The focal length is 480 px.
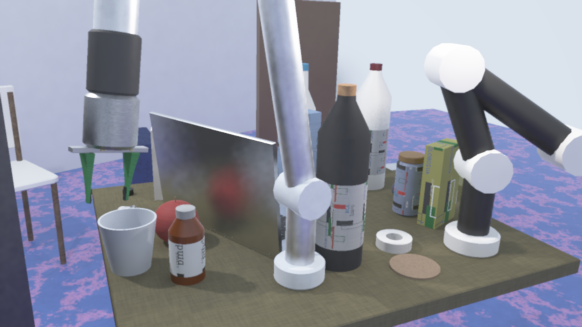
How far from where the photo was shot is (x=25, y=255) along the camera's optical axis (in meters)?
2.469

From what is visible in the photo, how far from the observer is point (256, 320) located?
67.3cm

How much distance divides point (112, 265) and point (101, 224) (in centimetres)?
7.0

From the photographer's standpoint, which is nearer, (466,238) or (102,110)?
(102,110)

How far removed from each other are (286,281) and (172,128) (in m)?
0.384

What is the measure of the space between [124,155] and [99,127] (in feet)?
0.213

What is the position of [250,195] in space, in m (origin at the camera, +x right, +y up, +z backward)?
(-0.071, -0.056, -0.831)

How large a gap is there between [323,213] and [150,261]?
306 mm

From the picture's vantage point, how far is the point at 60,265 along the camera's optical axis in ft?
7.799

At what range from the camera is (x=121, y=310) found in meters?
0.687

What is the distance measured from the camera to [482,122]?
0.818m

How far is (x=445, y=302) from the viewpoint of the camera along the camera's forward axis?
75.1 centimetres

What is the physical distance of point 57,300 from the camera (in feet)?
6.863

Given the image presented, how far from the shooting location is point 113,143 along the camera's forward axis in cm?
53.8

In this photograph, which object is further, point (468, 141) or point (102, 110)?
point (468, 141)

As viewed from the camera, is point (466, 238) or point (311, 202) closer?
point (311, 202)

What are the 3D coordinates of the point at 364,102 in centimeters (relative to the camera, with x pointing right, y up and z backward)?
(17.8, 14.8, -115.1)
